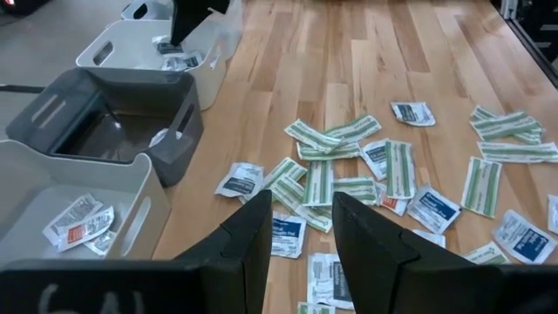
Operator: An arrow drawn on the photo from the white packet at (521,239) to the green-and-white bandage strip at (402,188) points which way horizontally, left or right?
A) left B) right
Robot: A)
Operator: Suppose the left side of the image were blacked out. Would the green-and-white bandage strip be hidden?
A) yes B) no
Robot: B)
